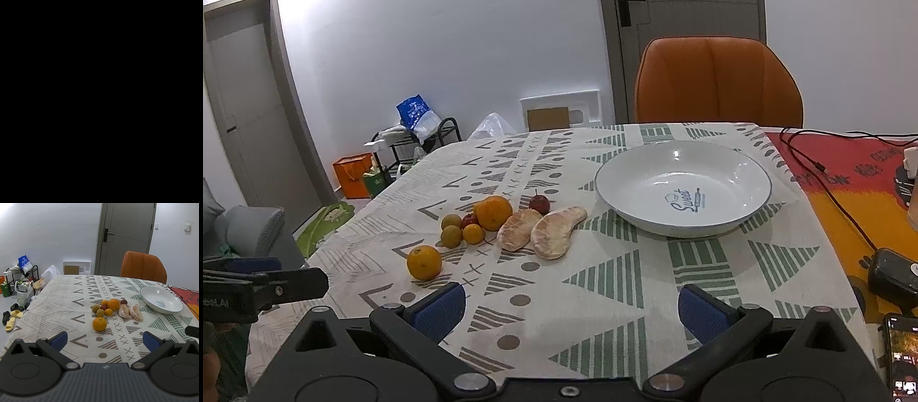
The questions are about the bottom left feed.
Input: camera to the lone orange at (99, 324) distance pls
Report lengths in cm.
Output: ~29.0 cm
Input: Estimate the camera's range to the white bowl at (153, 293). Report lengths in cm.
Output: ~50.6 cm
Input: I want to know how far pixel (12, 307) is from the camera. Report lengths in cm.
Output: ~137.8 cm
